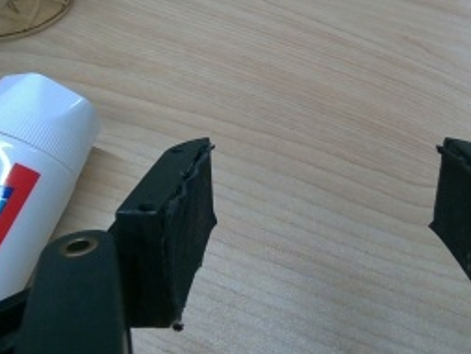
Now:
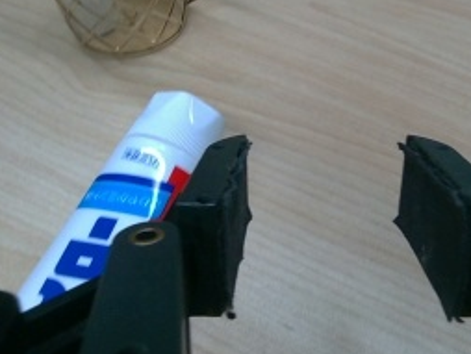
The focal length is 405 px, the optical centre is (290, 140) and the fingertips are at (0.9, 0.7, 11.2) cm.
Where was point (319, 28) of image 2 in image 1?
[228, 7]
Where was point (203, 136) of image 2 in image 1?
[59, 127]
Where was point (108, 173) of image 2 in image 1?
out of view
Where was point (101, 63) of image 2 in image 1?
out of view
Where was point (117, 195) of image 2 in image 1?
out of view
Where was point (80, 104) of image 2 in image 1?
out of view
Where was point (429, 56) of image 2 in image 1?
[347, 35]
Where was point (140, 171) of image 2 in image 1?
out of view
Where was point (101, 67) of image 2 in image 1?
out of view
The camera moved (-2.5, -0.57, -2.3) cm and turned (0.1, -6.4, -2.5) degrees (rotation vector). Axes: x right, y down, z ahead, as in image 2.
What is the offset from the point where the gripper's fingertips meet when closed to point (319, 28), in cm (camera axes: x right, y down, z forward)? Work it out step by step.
Same point in image 1: (228, 7)
Lens distortion: small
Without the rotation = (228, 7) rotated by (-0.1, 6.4, 2.5) degrees = (279, 8)
Shift in x = 279 − 319 = -40 px
Pixels from centre = 279 − 290 = -11 px
Depth = (focal length × move right − pixels from centre × move ahead) / shift = (405 × (-2.5) − (-11) × (-2.3)) / (-40) = (-1012.5 − 25.3) / (-40) = -1037.8 / (-40) = 25.9 cm
Right of the camera = (x − centre x) × depth / focal length = (319 − 290) × 25.9 / 405 = 1.9 cm
Down from the camera = (y − centre y) × depth / focal length = (28 − 140) × 25.9 / 405 = -7.2 cm
From the fingertips = (right, down, depth) − fingertips = (1.9, -7.2, 25.9) − (0.9, 0.7, 11.2) = (1.0, -7.9, 14.7) cm
If I closed now, would that point be between the fingertips? no
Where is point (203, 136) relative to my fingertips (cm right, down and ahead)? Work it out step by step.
Same point in image 1: (59, 127)
Lens distortion: small
Without the rotation = (59, 127) rotated by (-0.1, 6.4, 2.5) degrees = (116, 120)
Shift in x = 116 − 203 = -87 px
Pixels from centre = 116 − 290 = -174 px
Depth = (focal length × move right − pixels from centre × move ahead) / shift = (405 × (-2.5) − (-174) × (-2.3)) / (-87) = (-1012.5 − 400.2) / (-87) = -1412.7 / (-87) = 16.2 cm
Right of the camera = (x − centre x) × depth / focal length = (203 − 290) × 16.2 / 405 = -3.5 cm
Down from the camera = (y − centre y) × depth / focal length = (136 − 140) × 16.2 / 405 = -0.2 cm
From the fingertips = (right, down, depth) − fingertips = (-3.5, -0.2, 16.2) − (0.9, 0.7, 11.2) = (-4.4, -0.9, 5.0) cm
If I closed now, would that point be between the fingertips? no
